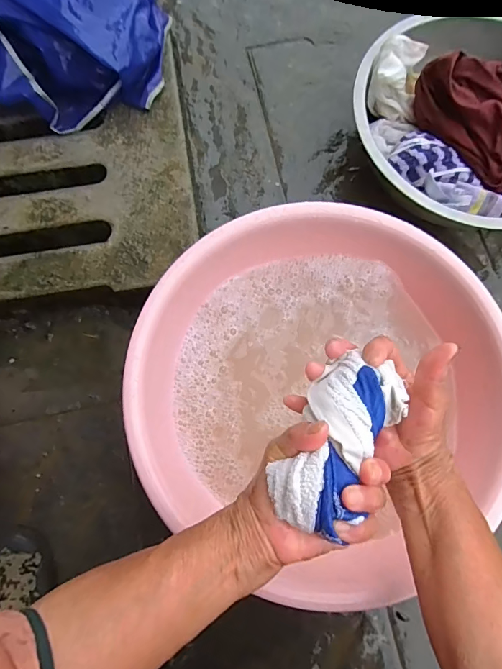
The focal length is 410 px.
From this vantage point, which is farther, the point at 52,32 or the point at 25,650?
the point at 52,32

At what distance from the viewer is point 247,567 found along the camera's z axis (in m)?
0.297

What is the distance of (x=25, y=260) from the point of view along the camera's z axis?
0.587 m

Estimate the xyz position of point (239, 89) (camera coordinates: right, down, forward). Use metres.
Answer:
(-0.020, -0.445, 0.737)

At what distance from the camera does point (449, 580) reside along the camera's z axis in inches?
11.68

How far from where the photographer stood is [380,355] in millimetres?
329

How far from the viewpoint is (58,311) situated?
25.13 inches

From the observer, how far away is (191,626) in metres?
0.283

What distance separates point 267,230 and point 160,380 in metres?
0.229

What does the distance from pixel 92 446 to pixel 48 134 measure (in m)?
0.499

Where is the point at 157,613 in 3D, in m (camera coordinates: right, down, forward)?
(-0.063, 0.186, 0.271)

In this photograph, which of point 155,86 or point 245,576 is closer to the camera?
point 245,576

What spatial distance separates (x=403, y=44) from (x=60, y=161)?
543 mm

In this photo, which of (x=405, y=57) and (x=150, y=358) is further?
(x=405, y=57)

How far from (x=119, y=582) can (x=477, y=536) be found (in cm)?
26.3

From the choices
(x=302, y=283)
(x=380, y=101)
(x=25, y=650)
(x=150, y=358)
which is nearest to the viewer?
(x=25, y=650)

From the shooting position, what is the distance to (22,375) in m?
0.615

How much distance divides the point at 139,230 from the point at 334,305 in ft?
0.997

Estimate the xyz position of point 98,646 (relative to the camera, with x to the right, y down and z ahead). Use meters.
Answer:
(-0.096, 0.195, 0.254)

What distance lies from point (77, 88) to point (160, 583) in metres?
0.697

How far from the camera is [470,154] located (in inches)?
22.57

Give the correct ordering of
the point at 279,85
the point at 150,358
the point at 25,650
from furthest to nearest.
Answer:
the point at 279,85
the point at 150,358
the point at 25,650

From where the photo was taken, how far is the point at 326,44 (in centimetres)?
76.2
